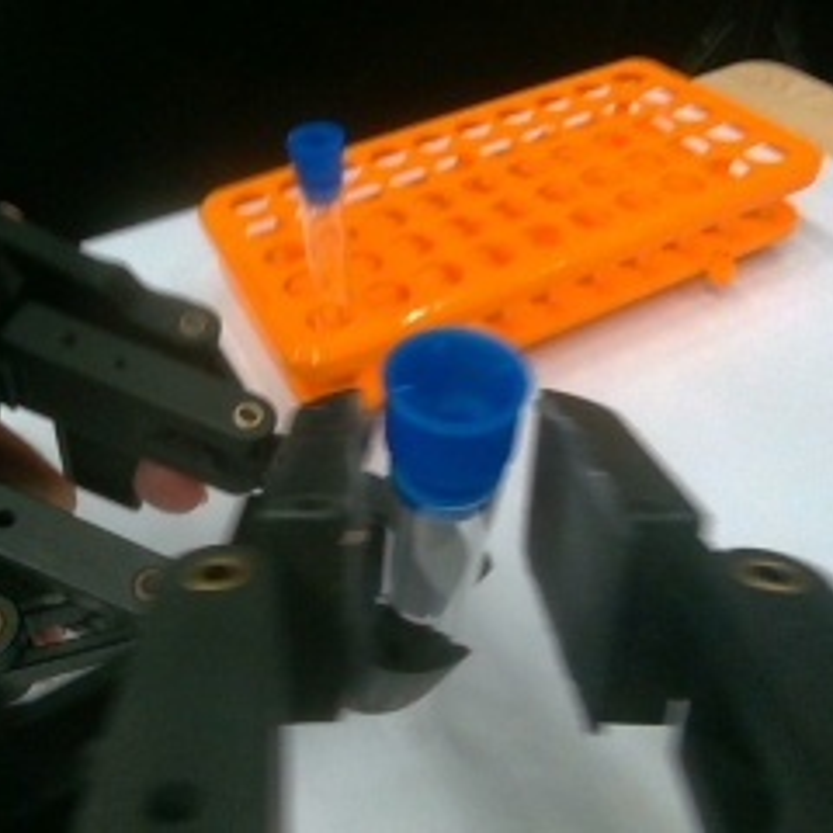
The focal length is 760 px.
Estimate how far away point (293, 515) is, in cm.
7.6
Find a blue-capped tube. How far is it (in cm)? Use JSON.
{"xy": [317, 140], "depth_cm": 22.0}
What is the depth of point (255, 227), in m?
0.318
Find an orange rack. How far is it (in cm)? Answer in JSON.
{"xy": [588, 192], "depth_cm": 30.5}
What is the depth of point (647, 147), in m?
0.325
